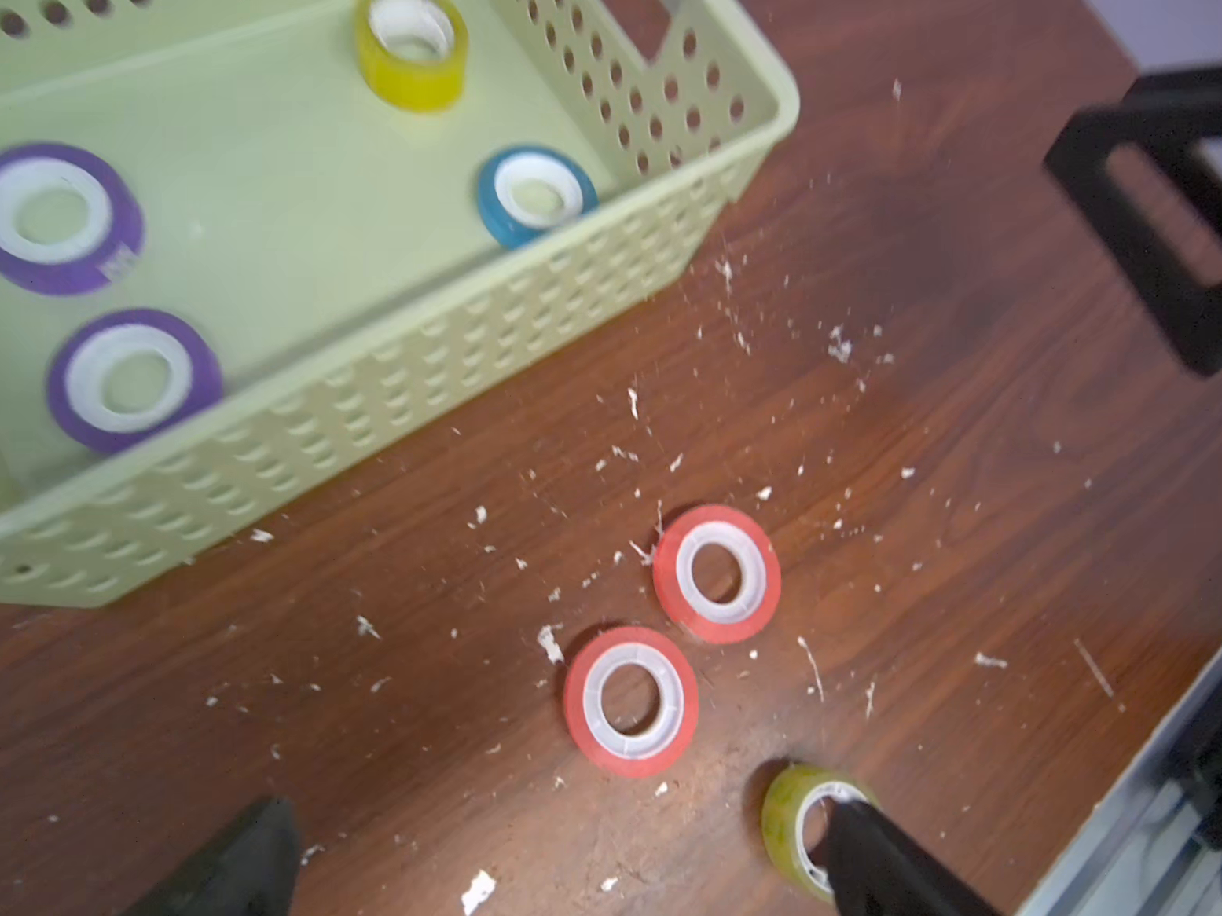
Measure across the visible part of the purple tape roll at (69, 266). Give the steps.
Real span ~ 5.6 cm
Opposite edges: (9, 279), (97, 156)
Apparent span = sqrt((97 - 9)**2 + (279 - 156)**2) = 151 px
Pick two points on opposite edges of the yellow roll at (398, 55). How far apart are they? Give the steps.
Real span ~ 4.9 cm
Opposite edges: (357, 55), (467, 55)
Apparent span = 467 - 357 = 110 px
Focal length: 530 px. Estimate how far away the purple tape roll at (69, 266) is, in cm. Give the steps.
Depth = focal length * real span / apparent span = 530 * 5.6 / 151 = 19.7 cm
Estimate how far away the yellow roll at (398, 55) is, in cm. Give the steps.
Depth = focal length * real span / apparent span = 530 * 4.9 / 110 = 23.6 cm
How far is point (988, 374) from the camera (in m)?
0.295
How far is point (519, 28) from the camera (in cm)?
27.8
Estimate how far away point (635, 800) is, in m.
0.201
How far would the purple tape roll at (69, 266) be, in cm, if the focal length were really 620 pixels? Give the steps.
Depth = focal length * real span / apparent span = 620 * 5.6 / 151 = 23.0 cm
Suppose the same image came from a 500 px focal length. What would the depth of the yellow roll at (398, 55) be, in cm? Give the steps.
Depth = focal length * real span / apparent span = 500 * 4.9 / 110 = 22.3 cm
